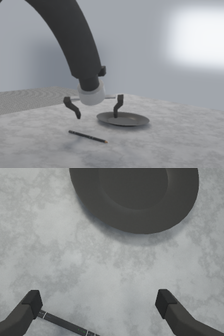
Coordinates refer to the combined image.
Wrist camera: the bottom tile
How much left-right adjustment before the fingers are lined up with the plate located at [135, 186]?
Probably 2.0 in right.
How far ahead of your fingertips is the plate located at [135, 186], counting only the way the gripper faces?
5.0 in more.
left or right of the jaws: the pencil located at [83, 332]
It's left for the pencil located at [83, 332].
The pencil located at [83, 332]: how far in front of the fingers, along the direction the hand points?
0.4 in forward.
